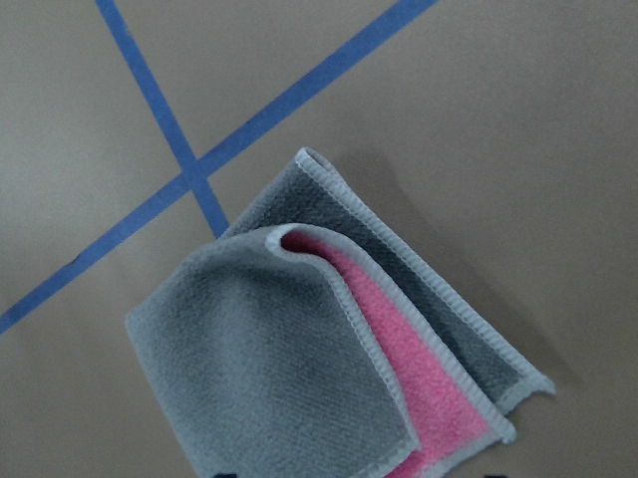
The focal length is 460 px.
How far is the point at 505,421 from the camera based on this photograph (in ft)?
0.545

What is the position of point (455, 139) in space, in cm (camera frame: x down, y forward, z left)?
(-3.7, 17.4, -5.2)

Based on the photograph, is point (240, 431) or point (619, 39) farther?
point (240, 431)

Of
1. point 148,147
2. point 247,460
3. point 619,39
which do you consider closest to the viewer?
point 619,39

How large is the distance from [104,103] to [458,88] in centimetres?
18.2

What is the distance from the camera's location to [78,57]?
25.1 cm

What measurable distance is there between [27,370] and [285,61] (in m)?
0.238

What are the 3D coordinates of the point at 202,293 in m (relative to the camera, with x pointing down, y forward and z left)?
(0.023, 0.186, 0.047)

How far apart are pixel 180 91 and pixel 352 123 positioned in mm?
91

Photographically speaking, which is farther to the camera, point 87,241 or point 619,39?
point 87,241

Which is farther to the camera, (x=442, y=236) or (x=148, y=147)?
(x=148, y=147)

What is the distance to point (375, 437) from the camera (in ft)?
0.554

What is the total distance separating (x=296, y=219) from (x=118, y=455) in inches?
6.77

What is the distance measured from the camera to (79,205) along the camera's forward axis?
0.835 feet

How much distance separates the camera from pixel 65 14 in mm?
254

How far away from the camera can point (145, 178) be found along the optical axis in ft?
0.771

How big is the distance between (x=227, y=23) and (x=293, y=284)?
127mm

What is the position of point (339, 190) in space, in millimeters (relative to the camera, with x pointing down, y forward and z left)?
(-18, 177, -8)

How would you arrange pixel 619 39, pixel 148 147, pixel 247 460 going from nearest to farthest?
pixel 619 39 → pixel 247 460 → pixel 148 147

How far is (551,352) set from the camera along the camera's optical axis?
164 millimetres

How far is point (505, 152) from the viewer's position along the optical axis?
0.168 meters

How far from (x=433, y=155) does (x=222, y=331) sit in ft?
0.355

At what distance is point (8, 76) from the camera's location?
274 mm
